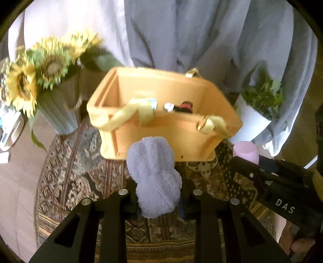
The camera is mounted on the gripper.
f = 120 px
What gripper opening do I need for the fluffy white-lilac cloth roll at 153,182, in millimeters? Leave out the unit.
31
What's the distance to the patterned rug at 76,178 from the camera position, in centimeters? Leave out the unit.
22.3
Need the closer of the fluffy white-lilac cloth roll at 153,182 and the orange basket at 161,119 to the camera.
fluffy white-lilac cloth roll
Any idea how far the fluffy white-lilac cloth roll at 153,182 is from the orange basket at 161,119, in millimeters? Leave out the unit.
121
